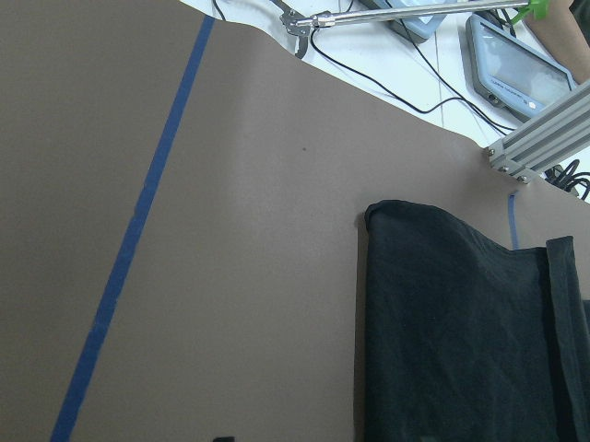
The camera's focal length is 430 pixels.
Relative to the camera, the point at <350, 16> sits at a depth of 26.3 inches.
Between the point at <35, 83> and the point at <538, 77>, the one that lies farther from the camera is the point at <538, 77>.
The z-distance from the camera to the point at <548, 299> is 18.3 inches.
